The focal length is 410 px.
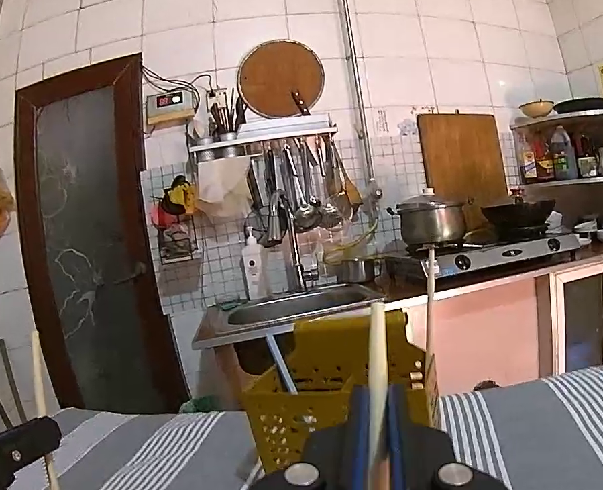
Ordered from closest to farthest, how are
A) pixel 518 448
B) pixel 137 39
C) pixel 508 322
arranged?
pixel 518 448 < pixel 508 322 < pixel 137 39

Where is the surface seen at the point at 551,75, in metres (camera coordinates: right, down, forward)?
(1.383, -1.032, 1.927)

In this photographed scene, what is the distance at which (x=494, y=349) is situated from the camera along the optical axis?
1314 millimetres

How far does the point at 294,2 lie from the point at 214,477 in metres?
1.911

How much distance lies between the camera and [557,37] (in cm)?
193.7

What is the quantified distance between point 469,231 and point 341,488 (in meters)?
1.708

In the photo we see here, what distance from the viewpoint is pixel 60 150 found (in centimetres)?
159.2

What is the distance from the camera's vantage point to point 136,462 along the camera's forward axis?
1.474ft

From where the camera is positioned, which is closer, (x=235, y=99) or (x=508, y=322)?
(x=508, y=322)

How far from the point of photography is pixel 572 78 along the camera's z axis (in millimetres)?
1907

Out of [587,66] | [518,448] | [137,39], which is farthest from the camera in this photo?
[587,66]

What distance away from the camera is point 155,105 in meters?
1.591

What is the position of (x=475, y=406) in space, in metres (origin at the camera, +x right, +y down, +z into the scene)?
(0.205, 0.194, 0.437)

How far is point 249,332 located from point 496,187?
55.12 inches

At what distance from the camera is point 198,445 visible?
0.475 m

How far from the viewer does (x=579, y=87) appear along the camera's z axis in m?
1.866

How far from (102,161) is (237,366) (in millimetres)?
1050

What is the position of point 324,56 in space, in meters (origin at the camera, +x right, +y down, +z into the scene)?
(0.074, -0.854, 1.733)

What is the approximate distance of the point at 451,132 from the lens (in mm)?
1807

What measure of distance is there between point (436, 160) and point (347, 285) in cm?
73.3

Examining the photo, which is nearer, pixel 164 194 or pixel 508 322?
pixel 508 322

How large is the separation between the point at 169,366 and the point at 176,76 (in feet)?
4.035

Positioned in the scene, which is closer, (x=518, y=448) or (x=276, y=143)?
(x=518, y=448)
